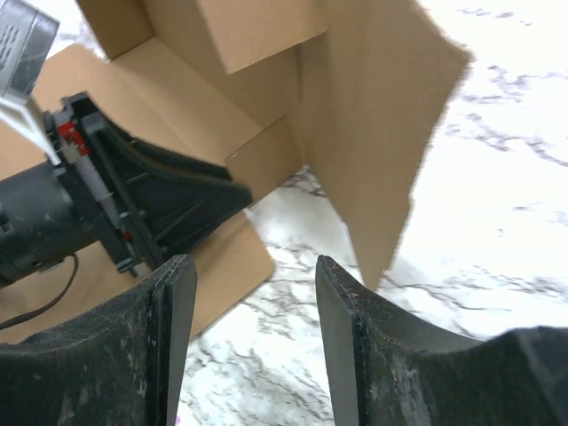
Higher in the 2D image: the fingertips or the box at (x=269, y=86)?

the box at (x=269, y=86)

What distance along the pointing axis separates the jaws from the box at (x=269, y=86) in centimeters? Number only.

16.1

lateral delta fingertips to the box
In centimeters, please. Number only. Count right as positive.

+0.7

